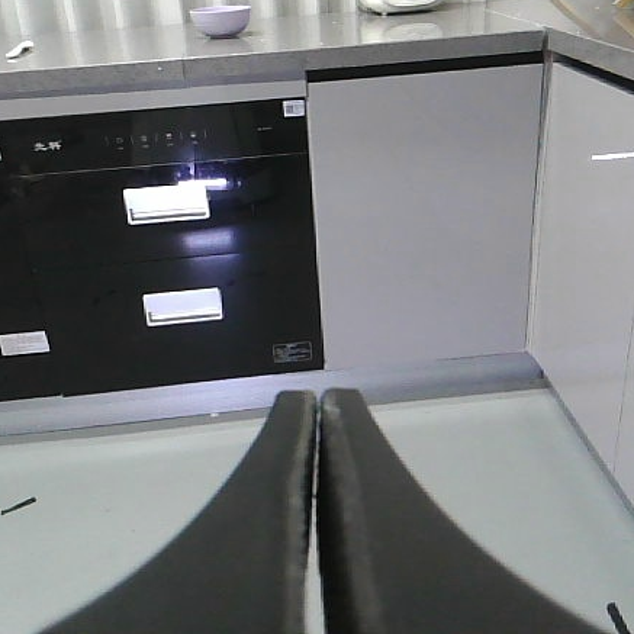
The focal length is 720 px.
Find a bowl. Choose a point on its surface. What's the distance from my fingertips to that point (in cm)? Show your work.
Where the fingertips would meet: pixel (321, 441), depth ≈ 12.0 cm
Bowl: pixel (219, 21), depth ≈ 150.1 cm
Forward = object depth - fingertip depth = 150.1 - 12.0 = 138.1 cm
Right of the fingertips ≈ -20.9 cm
Down from the fingertips ≈ -53.1 cm
Distance = sqrt(forward^2 + right^2 + down^2) = sqrt(138.1^2 + (-20.9)^2 + (-53.1)^2) = 149.4 cm
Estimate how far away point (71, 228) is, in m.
1.45
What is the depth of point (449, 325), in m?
1.62
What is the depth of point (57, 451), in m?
1.61
